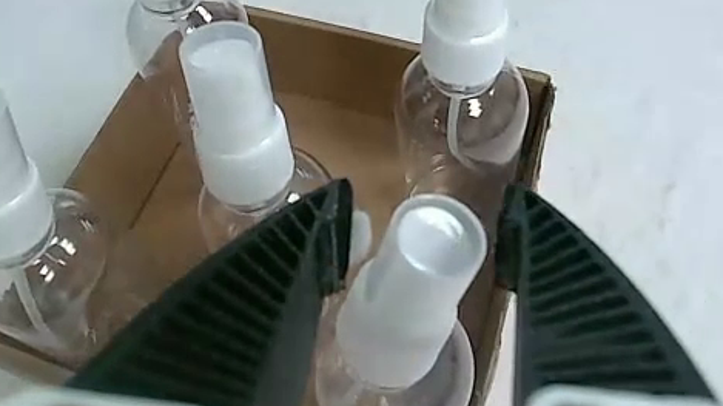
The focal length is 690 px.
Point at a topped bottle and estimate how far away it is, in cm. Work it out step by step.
Location: (461, 108)
Endpoints: (408, 65), (526, 94)
Apparent size = sqrt((526 - 408)^2 + (94 - 65)^2) = 122 px
Real size: about 3.9 cm
Distance = focal length * real size / apparent size = 690 * 3.9 / 122 = 22.1 cm
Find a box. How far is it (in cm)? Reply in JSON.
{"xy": [333, 74], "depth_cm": 30.9}
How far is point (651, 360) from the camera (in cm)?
8.8
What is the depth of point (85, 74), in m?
0.326
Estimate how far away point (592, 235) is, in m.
0.283
